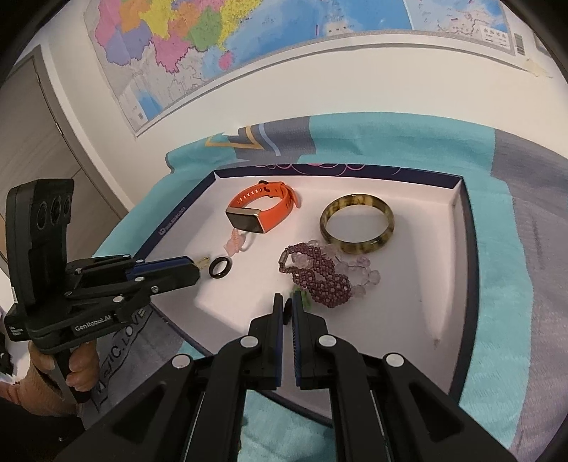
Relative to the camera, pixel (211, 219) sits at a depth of 0.248 m.
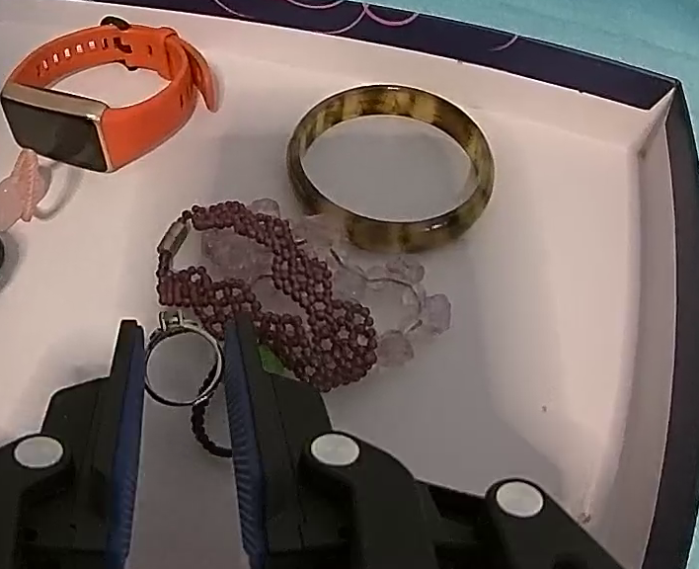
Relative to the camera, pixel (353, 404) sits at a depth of 0.141 m.
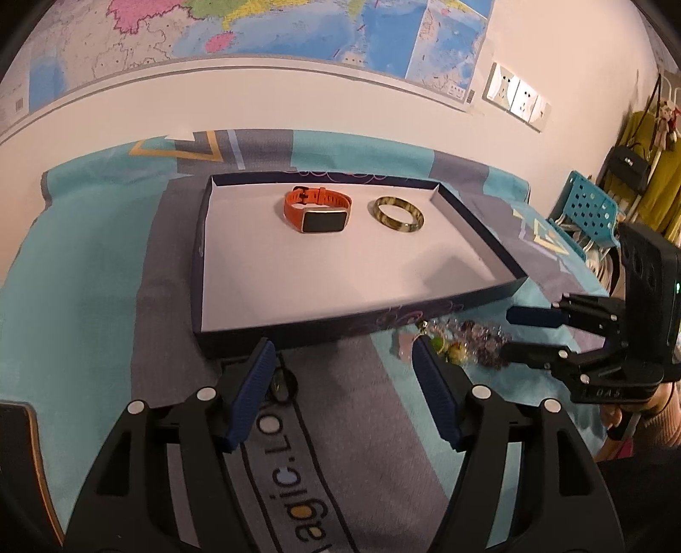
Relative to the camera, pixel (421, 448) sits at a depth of 0.129 m.
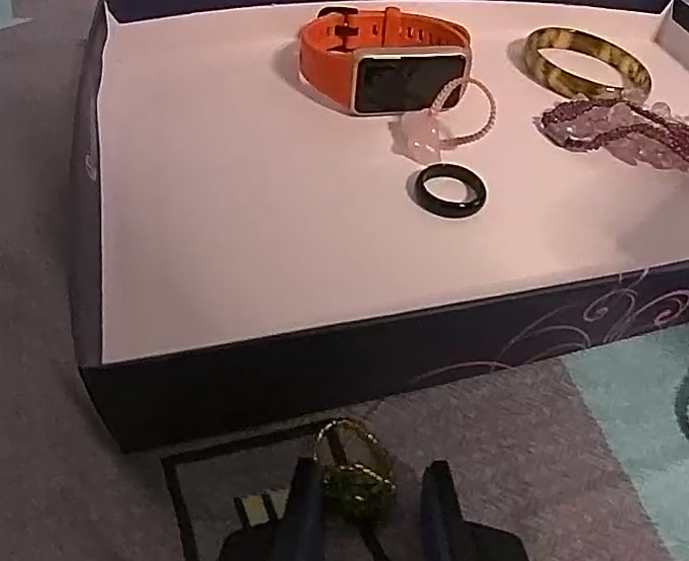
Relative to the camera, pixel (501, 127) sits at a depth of 0.222 m.
